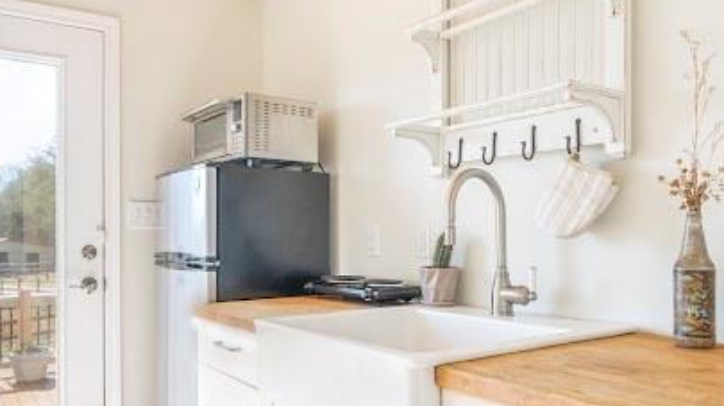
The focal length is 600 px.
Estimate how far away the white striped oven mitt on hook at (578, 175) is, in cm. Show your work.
Endpoints: (582, 120), (540, 226)
Physical size: about 28.0 cm
Size in the image = sqrt((582 - 540)^2 + (226 - 120)^2) = 114 px
Depth = focal length * physical size / size in the image = 600 * 28.0 / 114 = 147.4 cm
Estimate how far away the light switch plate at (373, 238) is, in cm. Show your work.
Endpoints: (374, 224), (375, 256)
Physical size: about 12.2 cm
Size in the image = sqrt((375 - 374)^2 + (256 - 224)^2) = 32 px
Depth = focal length * physical size / size in the image = 600 * 12.2 / 32 = 228.8 cm
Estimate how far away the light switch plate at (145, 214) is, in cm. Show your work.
Endpoints: (125, 214), (160, 214)
Physical size: about 15.3 cm
Size in the image = 160 - 125 = 35 px
Depth = focal length * physical size / size in the image = 600 * 15.3 / 35 = 262.3 cm
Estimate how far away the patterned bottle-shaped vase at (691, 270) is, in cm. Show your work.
Endpoints: (694, 210), (693, 347)
Physical size: about 27.7 cm
Size in the image = sqrt((694 - 693)^2 + (347 - 210)^2) = 137 px
Depth = focal length * physical size / size in the image = 600 * 27.7 / 137 = 121.3 cm
